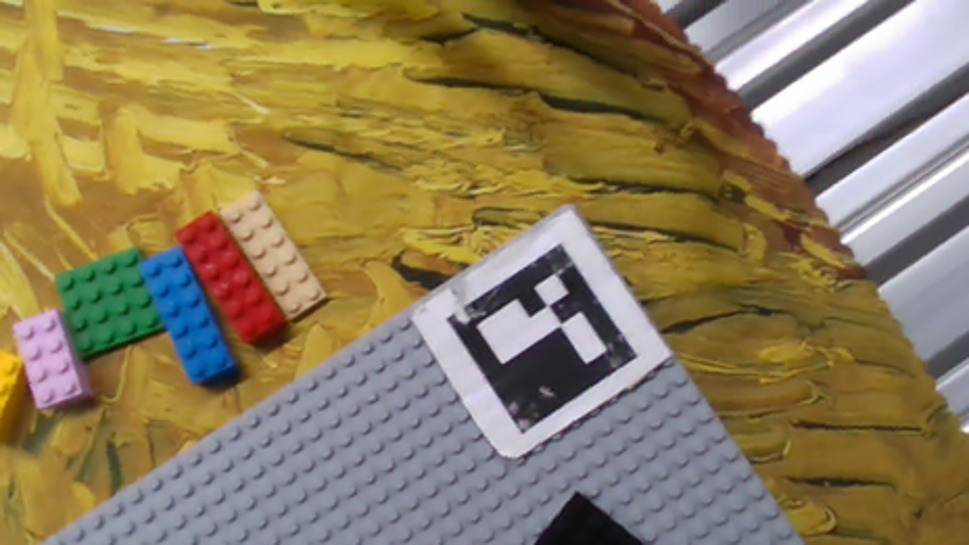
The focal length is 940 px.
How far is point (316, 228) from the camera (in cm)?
34.4
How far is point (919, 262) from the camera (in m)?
0.341
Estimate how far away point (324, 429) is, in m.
0.336
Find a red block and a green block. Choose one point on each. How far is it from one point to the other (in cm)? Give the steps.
Red block: pixel (226, 274), depth ≈ 33.4 cm
Green block: pixel (111, 312), depth ≈ 34.0 cm
Difference in the image plane ≈ 4.4 cm
Depth difference = 34.0 - 33.4 = 0.6 cm
Distance = √(difference in the image plane² + depth difference²) = √(4.4² + 0.6²) = 4.4 cm
